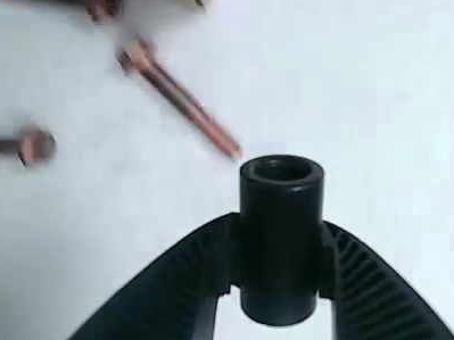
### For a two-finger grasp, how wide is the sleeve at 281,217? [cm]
Roughly 2.2 cm

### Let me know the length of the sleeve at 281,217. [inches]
Roughly 1.7 in

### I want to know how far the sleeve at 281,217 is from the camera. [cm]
Roughly 12.1 cm

